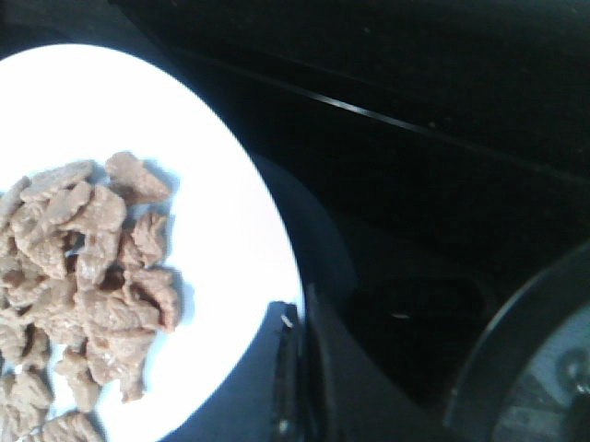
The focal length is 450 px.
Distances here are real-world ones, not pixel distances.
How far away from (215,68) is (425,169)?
0.103 meters

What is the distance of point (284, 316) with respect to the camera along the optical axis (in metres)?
0.102

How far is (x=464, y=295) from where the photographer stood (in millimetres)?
151

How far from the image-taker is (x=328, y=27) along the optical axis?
18.7 centimetres

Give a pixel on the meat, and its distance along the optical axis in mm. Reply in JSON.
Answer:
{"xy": [84, 266], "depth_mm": 143}

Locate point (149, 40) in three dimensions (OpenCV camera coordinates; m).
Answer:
(-0.067, -0.080, 0.217)

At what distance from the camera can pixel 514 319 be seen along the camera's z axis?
0.134 meters

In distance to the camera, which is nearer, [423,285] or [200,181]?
[200,181]

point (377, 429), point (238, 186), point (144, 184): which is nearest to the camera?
point (377, 429)

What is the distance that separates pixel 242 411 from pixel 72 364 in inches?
4.13

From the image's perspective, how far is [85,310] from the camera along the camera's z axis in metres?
0.142

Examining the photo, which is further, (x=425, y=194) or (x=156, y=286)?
(x=425, y=194)

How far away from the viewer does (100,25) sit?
0.227m

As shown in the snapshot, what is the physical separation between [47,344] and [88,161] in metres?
0.063

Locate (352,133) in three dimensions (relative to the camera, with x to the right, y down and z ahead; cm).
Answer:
(2.3, -3.0, 17.6)

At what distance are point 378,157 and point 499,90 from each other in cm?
4.7

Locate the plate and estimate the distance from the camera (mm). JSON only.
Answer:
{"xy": [211, 212], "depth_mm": 133}

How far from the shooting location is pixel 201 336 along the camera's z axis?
138 millimetres

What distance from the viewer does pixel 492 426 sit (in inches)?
5.11
